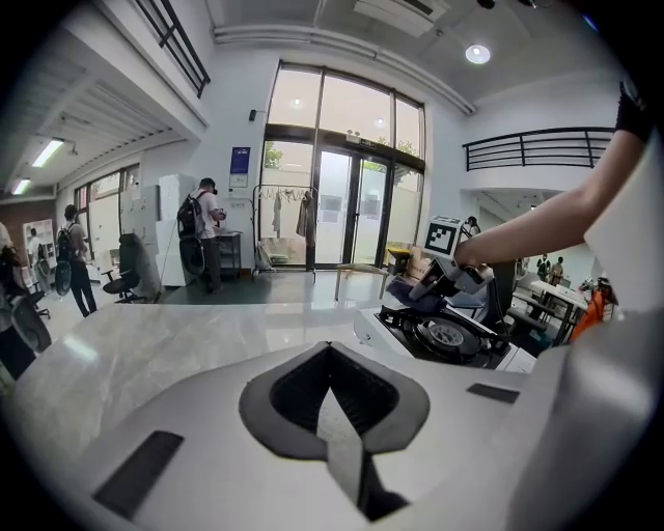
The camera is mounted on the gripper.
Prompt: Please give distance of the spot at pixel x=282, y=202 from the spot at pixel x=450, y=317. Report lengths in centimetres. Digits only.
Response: 275.9

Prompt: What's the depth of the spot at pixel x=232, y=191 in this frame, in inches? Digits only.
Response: 82.3

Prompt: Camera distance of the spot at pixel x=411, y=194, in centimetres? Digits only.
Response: 309.7

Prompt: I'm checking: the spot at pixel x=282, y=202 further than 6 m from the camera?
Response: Nope

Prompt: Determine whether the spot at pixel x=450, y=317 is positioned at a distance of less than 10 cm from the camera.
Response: Nope

